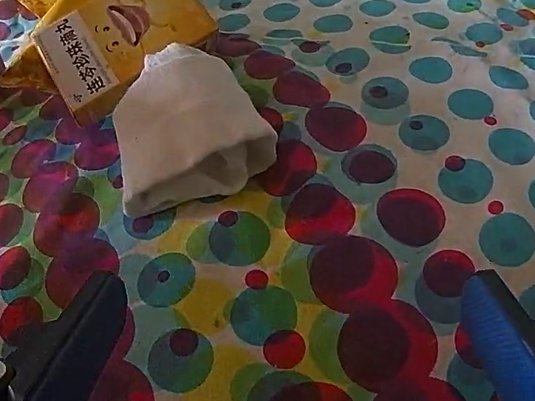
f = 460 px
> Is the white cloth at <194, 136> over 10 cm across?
No
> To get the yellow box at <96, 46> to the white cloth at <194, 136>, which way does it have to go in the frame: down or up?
Down
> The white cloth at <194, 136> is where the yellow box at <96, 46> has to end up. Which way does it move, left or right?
Right
